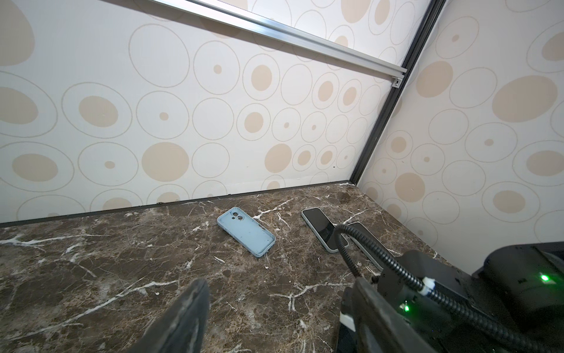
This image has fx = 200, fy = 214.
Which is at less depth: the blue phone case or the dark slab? dark slab
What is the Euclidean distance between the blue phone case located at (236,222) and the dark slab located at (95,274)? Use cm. 27.5
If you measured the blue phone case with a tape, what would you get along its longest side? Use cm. 15.1
